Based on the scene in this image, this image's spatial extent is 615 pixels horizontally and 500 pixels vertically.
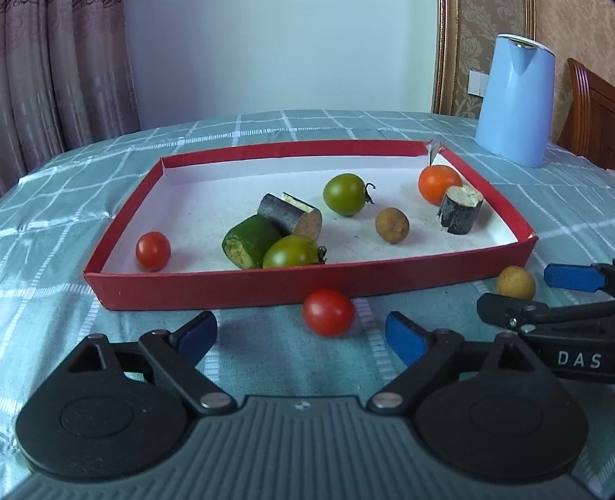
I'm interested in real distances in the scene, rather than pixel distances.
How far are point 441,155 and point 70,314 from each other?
15.37 inches

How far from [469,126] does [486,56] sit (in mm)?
476

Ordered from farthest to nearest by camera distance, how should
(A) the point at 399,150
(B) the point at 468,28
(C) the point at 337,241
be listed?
1. (B) the point at 468,28
2. (A) the point at 399,150
3. (C) the point at 337,241

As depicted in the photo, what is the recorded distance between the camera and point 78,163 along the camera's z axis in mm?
386

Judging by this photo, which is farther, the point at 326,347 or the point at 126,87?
the point at 126,87

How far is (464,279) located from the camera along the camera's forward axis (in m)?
0.18

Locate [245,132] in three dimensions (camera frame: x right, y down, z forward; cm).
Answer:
(-9.7, -18.4, 42.8)

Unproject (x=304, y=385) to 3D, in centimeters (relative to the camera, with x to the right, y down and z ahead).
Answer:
(-0.1, 6.6, 13.2)

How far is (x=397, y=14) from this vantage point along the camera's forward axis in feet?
2.46

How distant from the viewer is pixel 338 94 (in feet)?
3.20

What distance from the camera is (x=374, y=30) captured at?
80.4 cm

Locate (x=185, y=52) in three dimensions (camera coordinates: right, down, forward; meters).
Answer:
(-0.476, -0.775, 0.885)

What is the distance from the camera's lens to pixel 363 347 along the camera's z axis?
5.85 inches

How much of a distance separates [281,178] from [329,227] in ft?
0.32

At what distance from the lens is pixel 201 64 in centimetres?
92.1

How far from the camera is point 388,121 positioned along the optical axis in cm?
52.3

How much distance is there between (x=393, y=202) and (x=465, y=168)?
0.09m

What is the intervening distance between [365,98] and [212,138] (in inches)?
30.22

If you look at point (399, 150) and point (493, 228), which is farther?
point (399, 150)

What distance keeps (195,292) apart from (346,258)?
4.08 inches

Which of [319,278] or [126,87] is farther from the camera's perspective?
[126,87]

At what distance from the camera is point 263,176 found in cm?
30.0

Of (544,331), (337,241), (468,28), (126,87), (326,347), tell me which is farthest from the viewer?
(126,87)
